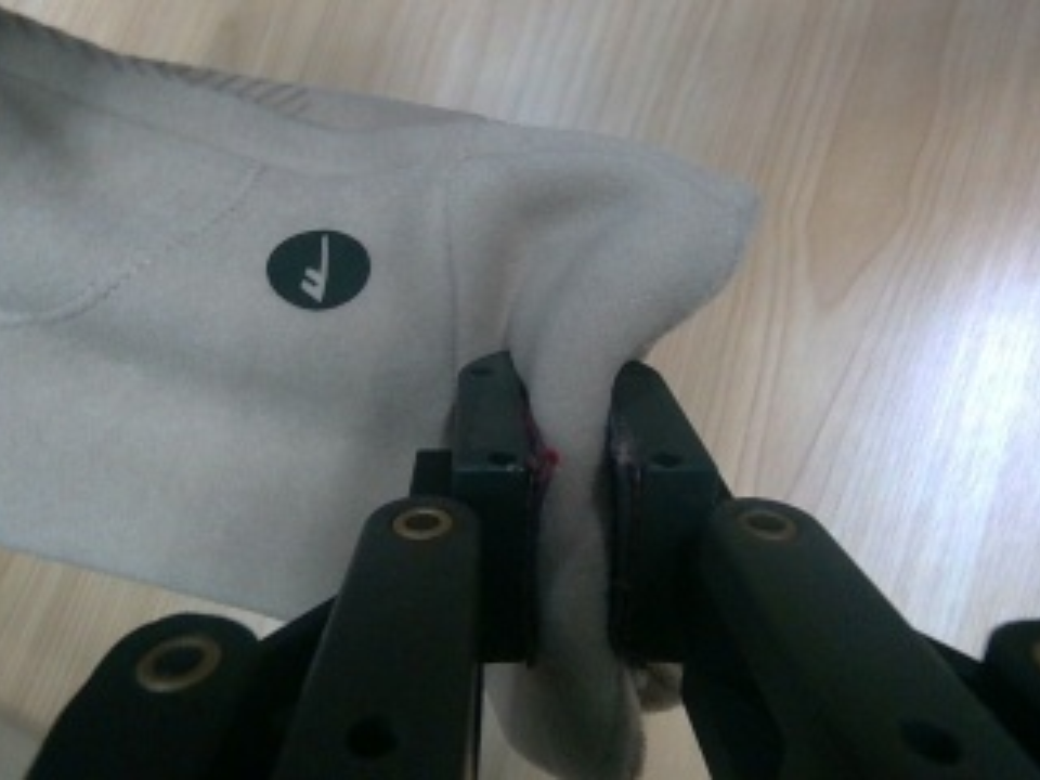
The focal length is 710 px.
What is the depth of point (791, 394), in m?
0.181
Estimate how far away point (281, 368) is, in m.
0.113
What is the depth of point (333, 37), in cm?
24.6
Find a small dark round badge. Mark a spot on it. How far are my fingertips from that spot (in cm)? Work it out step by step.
Where the fingertips would meet: pixel (547, 437), depth ≈ 11.4 cm
Small dark round badge: pixel (316, 264), depth ≈ 11.9 cm
Forward = object depth − fingertip depth = 11.9 − 11.4 = 0.5 cm
Right of the fingertips ≈ -3.9 cm
Down from the fingertips ≈ -2.9 cm
Distance = √(forward² + right² + down²) = √(0.5² + (-3.9)² + (-2.9)²) = 4.9 cm
